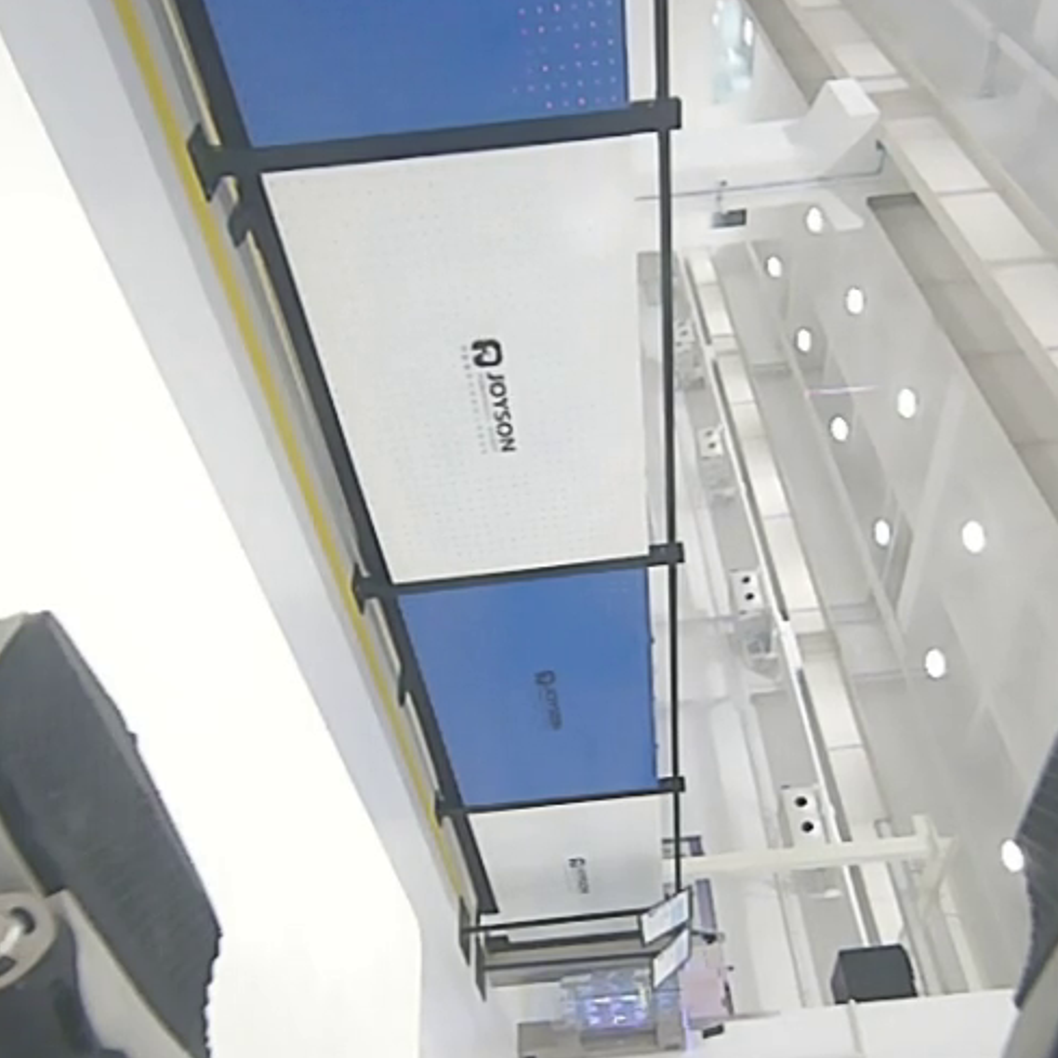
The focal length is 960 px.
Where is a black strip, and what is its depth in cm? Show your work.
Pixel: (632, 120)
Endpoints: (216, 166), (681, 113)
Apparent size = sqrt((681 - 216)^2 + (166 - 113)^2) = 468 px
Actual size: about 107.1 cm
Distance = focal length * actual size / apparent size = 960 * 107.1 / 468 = 219.7 cm
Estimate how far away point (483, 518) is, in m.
2.96
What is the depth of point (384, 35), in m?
2.05
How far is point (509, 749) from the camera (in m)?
3.62
